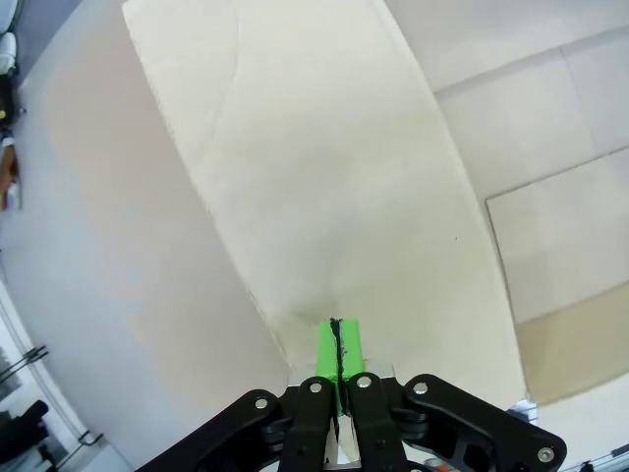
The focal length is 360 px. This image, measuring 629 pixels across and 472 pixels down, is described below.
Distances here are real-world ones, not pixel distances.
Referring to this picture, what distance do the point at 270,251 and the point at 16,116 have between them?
8.506 ft

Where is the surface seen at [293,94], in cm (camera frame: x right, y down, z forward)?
(-0.9, -6.9, 15.8)

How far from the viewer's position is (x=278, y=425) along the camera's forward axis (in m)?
0.098

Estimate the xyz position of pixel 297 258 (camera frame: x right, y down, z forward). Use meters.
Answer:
(-0.007, 0.008, 0.169)

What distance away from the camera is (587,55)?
0.196 meters

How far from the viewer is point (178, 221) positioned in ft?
1.220

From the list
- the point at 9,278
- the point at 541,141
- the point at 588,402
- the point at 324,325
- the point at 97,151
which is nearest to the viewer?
the point at 324,325

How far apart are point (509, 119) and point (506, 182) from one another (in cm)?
5.1

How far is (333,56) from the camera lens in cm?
15.8

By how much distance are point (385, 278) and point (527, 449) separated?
11.6 centimetres

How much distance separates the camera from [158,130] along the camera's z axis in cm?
34.2

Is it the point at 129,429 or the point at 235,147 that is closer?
the point at 235,147

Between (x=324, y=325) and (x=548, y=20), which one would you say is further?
(x=548, y=20)

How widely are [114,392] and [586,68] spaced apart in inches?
115.02

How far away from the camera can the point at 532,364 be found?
236 mm

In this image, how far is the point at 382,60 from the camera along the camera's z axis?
161 millimetres

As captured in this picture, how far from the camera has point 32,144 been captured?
65.57 inches

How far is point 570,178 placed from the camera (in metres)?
0.235

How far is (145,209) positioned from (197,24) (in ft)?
0.932

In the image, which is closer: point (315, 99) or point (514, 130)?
point (315, 99)

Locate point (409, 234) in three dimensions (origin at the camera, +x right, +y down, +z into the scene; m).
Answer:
(0.049, -0.003, 0.176)

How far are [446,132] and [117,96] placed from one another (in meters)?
0.361

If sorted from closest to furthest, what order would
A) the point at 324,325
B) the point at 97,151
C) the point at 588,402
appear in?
the point at 324,325 → the point at 588,402 → the point at 97,151
